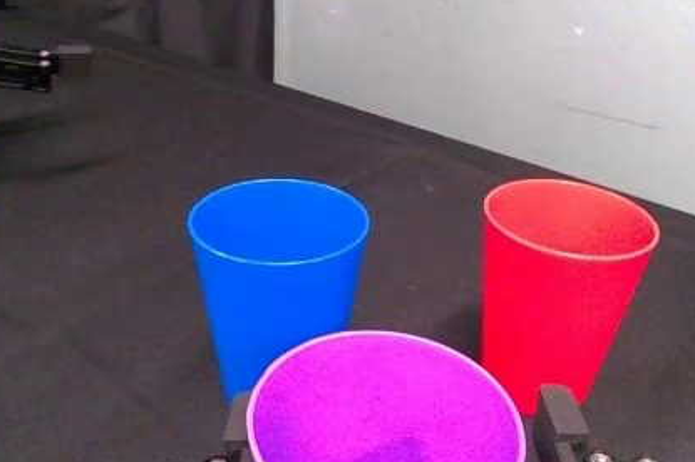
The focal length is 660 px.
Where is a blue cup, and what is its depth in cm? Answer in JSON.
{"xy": [277, 240], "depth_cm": 27.1}
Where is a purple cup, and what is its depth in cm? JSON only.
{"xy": [389, 441], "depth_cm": 18.6}
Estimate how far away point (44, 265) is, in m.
0.343
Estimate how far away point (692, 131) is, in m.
0.687
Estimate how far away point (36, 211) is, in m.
0.394
